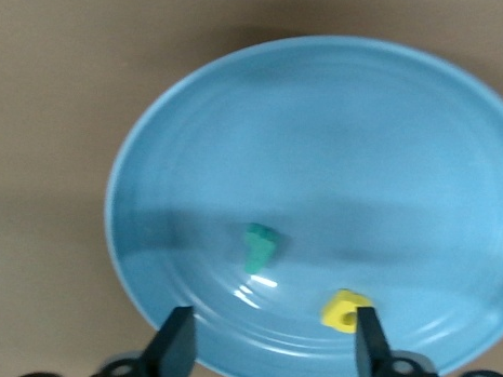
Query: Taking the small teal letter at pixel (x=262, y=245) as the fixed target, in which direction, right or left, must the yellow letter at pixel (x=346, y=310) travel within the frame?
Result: left
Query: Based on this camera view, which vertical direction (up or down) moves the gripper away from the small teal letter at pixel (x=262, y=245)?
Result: down
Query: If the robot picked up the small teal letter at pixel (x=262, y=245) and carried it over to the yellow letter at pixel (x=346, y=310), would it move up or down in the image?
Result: down
